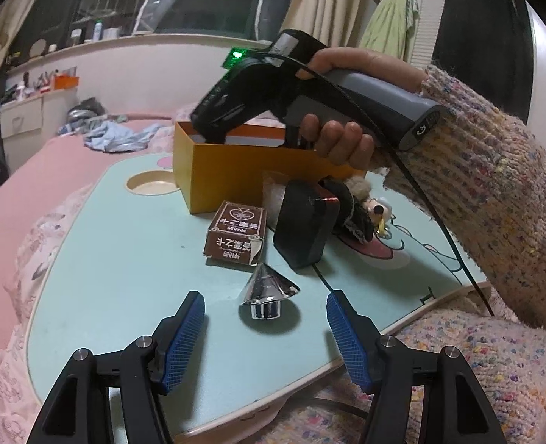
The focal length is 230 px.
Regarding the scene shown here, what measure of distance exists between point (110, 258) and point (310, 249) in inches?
5.79

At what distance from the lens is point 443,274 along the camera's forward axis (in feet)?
0.684

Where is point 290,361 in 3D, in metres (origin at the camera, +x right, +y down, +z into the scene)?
(0.010, 0.074, 0.109)

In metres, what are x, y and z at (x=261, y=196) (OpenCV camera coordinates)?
(-0.012, -0.025, 0.228)

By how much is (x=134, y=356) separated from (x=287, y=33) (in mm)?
230

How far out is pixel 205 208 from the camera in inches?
8.40

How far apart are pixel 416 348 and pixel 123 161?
1.367 feet

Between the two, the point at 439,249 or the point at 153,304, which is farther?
the point at 439,249

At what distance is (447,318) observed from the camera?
0.142m

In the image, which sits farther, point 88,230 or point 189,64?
point 189,64

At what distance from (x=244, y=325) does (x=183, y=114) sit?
110.7 centimetres

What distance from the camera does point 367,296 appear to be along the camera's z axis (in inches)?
6.44

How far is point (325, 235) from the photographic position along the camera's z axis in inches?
6.42

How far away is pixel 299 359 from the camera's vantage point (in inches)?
4.35

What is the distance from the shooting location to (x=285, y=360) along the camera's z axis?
0.356 feet

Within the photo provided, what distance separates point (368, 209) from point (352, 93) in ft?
0.517

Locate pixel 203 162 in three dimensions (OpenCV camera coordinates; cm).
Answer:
(-5.9, -5.2, 19.0)

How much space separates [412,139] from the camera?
0.410ft

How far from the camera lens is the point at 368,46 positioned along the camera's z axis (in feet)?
3.167

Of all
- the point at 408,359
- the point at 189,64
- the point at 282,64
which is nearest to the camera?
the point at 408,359

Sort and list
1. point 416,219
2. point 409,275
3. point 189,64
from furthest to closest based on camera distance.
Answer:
point 189,64
point 416,219
point 409,275

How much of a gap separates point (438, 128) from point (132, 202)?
273 mm

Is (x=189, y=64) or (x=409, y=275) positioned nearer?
(x=409, y=275)
